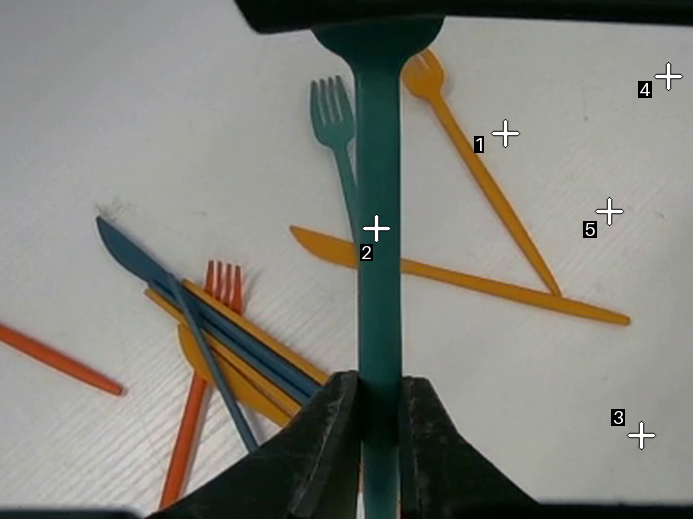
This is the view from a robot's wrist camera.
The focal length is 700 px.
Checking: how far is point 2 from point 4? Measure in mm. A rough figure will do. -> approx. 331 mm
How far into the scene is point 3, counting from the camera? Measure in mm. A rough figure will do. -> approx. 344 mm
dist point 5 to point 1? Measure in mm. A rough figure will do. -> approx. 72 mm
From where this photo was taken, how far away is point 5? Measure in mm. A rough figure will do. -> approx. 375 mm
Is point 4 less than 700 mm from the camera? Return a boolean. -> true
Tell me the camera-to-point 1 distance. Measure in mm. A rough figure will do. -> approx. 394 mm
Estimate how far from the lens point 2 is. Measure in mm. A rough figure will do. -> approx. 130 mm
